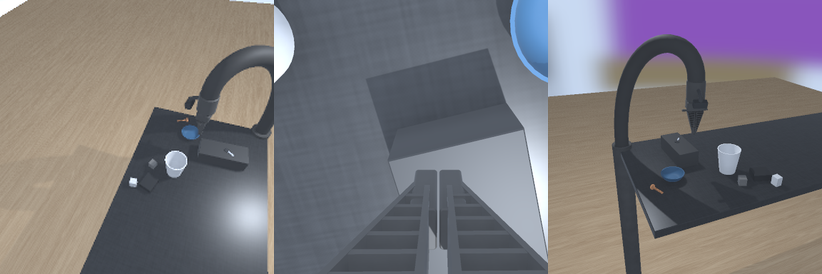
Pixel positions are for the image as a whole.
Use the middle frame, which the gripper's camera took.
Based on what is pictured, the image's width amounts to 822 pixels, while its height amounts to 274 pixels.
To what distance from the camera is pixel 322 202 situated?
324 mm

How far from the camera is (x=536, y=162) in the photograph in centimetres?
30.0

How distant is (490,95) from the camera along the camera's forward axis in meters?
0.285

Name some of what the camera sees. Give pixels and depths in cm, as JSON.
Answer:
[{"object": "box", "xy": [481, 165], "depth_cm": 23.5}]

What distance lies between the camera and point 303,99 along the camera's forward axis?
0.296 metres

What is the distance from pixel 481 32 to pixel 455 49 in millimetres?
23

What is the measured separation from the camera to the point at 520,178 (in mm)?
236

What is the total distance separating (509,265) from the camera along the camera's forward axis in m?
0.081

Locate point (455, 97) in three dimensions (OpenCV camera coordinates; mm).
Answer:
(34, -30, 288)

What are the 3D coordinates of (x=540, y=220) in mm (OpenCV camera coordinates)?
(85, 55, 245)

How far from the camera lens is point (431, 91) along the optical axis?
0.943ft

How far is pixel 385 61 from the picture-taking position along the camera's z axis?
0.283 m

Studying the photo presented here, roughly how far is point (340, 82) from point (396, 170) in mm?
91

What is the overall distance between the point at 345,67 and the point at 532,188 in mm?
159
